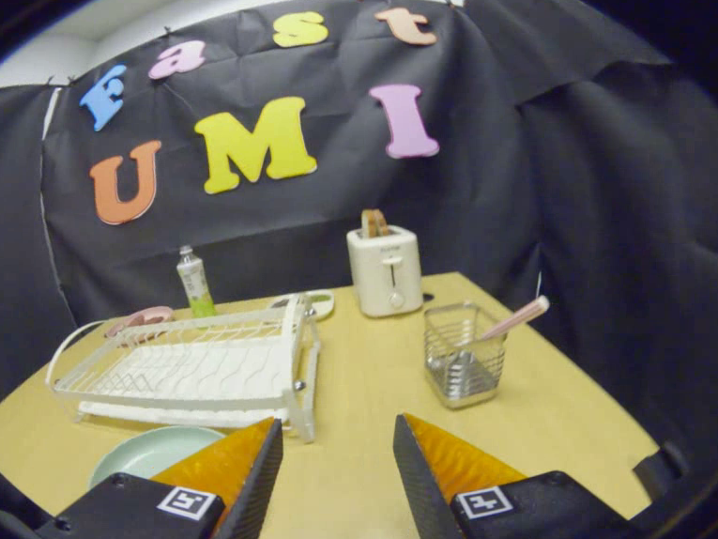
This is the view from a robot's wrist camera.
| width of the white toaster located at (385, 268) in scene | 13 cm |
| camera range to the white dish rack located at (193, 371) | 45 cm |
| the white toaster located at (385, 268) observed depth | 55 cm |
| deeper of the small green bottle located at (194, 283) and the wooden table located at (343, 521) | the small green bottle |
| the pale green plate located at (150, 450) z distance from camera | 25 cm |
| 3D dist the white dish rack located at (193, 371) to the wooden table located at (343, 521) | 37 cm |
